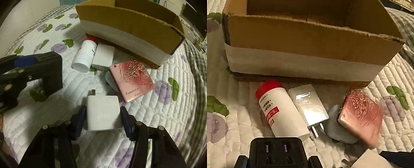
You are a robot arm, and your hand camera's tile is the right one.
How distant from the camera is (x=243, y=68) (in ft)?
0.664

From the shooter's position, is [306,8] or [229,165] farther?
[306,8]

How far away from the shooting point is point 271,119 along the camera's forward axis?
0.590 feet

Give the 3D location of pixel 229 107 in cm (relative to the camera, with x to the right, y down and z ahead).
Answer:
(-9.7, 2.7, 19.3)

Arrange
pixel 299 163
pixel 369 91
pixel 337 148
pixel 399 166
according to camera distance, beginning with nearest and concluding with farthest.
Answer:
pixel 299 163 < pixel 399 166 < pixel 337 148 < pixel 369 91

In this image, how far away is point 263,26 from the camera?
0.160 m

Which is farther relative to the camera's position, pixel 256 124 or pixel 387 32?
pixel 387 32

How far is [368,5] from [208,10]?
31.3 cm

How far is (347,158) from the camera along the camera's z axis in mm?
196

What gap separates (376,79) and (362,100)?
85mm

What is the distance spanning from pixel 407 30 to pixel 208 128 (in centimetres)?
46.8

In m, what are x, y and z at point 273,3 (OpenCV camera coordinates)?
(-0.065, -0.163, 0.319)

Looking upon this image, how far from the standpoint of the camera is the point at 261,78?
0.229 metres

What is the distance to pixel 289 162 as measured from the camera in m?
0.096

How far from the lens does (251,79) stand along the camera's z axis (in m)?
0.228

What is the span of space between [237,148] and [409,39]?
1.410ft

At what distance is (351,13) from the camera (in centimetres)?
34.5

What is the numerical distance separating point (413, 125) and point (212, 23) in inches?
15.37

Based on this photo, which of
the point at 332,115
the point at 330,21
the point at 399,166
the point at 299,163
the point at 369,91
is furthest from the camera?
the point at 330,21

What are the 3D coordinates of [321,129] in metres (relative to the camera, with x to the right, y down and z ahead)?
(0.015, 0.058, 0.217)

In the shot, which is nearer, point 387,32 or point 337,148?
point 337,148

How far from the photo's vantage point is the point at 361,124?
204 millimetres

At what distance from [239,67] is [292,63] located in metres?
0.065
